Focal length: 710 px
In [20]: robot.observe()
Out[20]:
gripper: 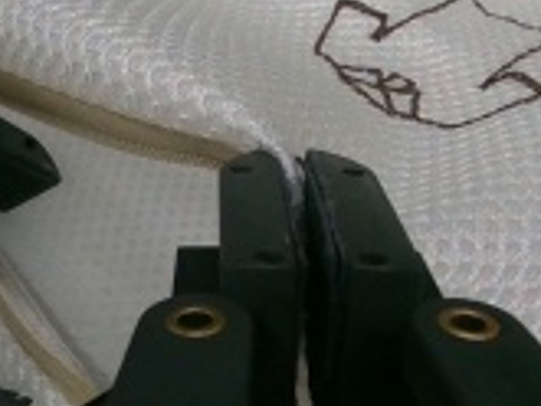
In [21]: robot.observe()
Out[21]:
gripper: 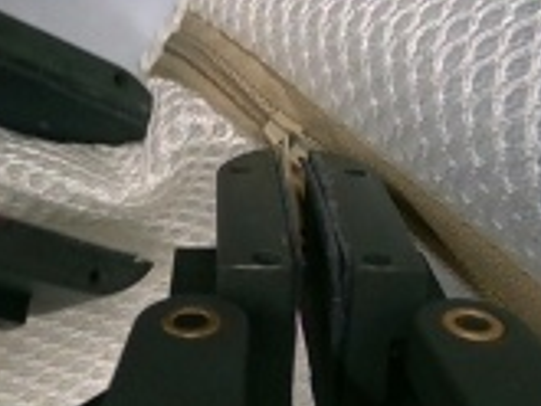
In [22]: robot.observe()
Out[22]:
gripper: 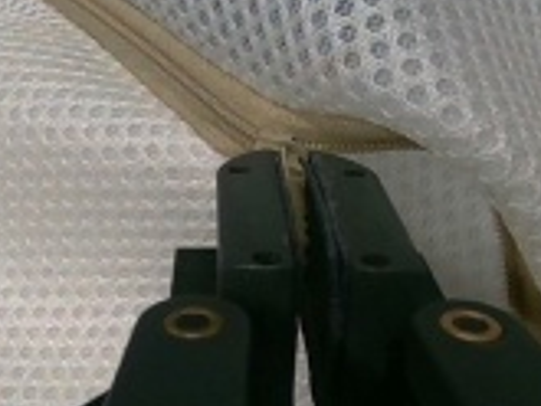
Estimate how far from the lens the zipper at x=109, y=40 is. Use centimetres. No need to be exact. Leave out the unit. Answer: 16
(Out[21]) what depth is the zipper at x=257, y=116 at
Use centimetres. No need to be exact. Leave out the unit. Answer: 12
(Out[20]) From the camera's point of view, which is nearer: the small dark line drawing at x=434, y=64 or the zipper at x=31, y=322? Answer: zipper
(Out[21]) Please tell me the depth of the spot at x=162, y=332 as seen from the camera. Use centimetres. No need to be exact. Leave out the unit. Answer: 7
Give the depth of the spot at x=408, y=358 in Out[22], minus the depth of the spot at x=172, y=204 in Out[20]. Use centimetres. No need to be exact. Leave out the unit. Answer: -9
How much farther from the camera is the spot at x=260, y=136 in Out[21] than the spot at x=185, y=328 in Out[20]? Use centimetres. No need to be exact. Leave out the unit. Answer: 5
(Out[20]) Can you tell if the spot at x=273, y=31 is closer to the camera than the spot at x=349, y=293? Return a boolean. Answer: False
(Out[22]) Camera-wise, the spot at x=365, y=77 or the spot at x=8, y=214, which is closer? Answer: spot at x=365, y=77
